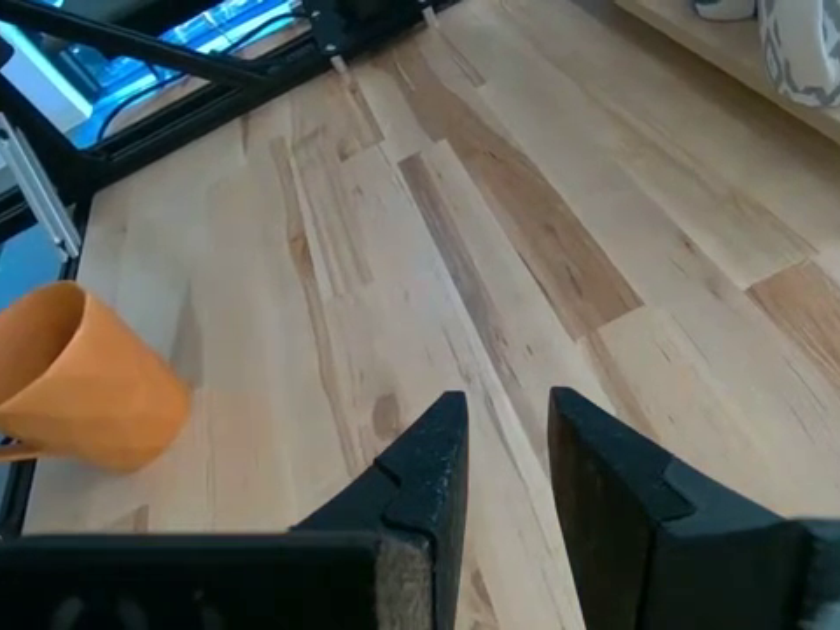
**How far is it, along the gripper's heading, from the fingertips to the orange mug? I need it in cm.**
16.1 cm.

**For alignment with the orange mug, what lateral step should the arm take? I need it in cm.**
Left 21.2 cm.

